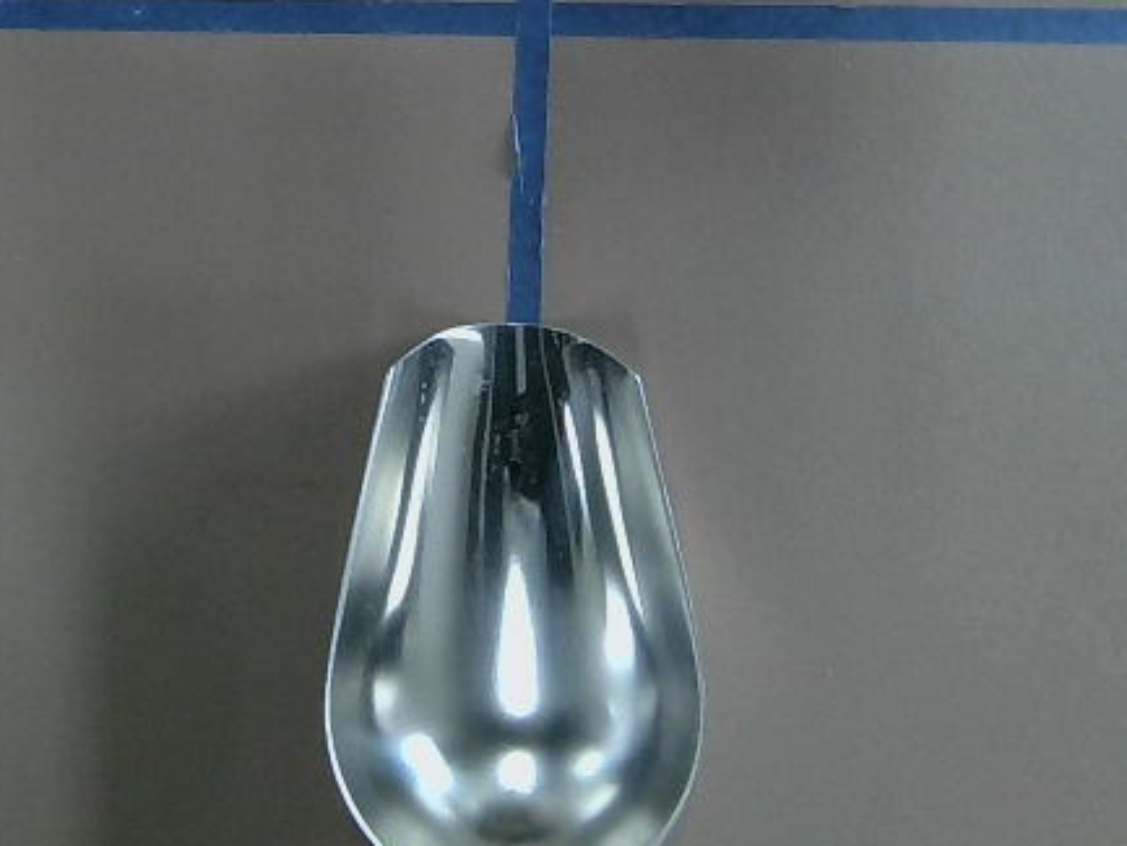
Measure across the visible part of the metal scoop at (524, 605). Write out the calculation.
True size ≈ 9.6 cm
Edges: (339, 605), (688, 605)
Size in pixels = 688 − 339 = 349 px
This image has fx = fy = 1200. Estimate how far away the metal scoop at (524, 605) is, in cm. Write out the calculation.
Distance from the camera = focal length × true size / size in pixels = 1200 × 9.6 / 349 = 33.0 cm
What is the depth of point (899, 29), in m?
0.346
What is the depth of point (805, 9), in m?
0.349
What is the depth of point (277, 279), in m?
0.359
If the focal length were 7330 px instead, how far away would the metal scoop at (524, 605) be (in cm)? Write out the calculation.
Distance from the camera = focal length × true size / size in pixels = 7330 × 9.6 / 349 = 201.6 cm
